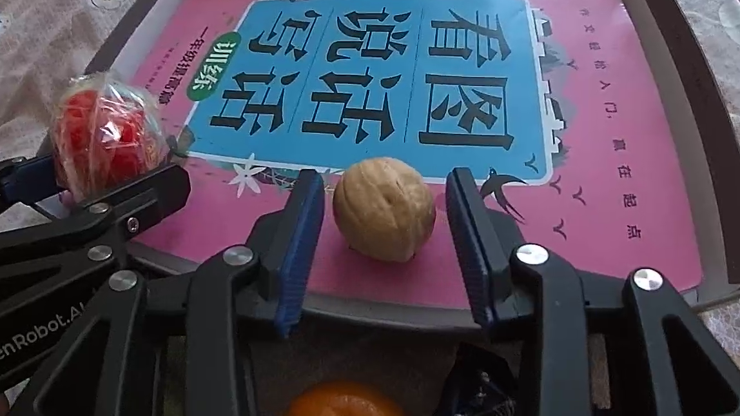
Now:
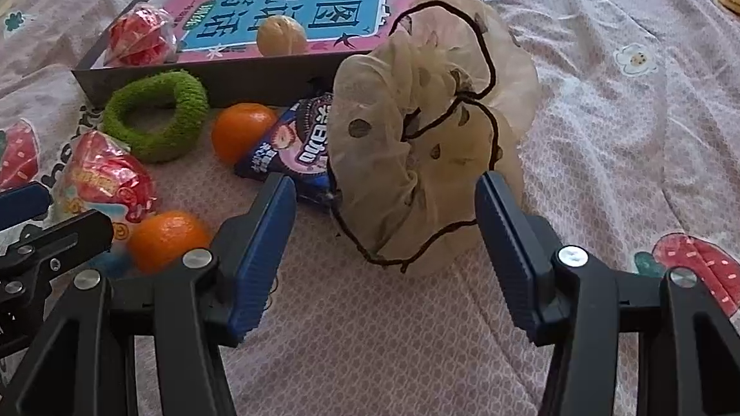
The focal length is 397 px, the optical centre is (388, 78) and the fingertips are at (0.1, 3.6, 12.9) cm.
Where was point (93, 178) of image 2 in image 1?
out of view
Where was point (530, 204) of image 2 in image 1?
out of view
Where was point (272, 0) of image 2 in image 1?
[342, 53]
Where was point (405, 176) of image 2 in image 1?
out of view
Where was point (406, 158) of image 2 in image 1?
out of view
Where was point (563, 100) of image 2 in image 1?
out of view
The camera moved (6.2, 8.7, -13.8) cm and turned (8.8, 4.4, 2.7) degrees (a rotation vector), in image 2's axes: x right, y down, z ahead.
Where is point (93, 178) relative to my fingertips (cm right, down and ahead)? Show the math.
Same point in image 1: out of view, so can't triangulate
Depth by eye ≈ 14.5 cm
Right of the camera ≈ -13.9 cm
Down from the camera ≈ 4.8 cm
From the fingertips = (right, down, depth) - fingertips = (-13.9, 4.8, 14.5) - (0.1, 3.6, 12.9) = (-14.0, 1.2, 1.6) cm
Between the fingers? no
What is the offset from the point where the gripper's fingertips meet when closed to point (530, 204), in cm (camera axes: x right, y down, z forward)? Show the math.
Same point in image 1: out of view, so can't triangulate
Depth by eye ≈ 16.0 cm
Right of the camera ≈ 6.2 cm
Down from the camera ≈ 5.5 cm
From the fingertips = (right, down, depth) - fingertips = (6.2, 5.5, 16.0) - (0.1, 3.6, 12.9) = (6.1, 1.9, 3.1) cm
Between the fingers? no
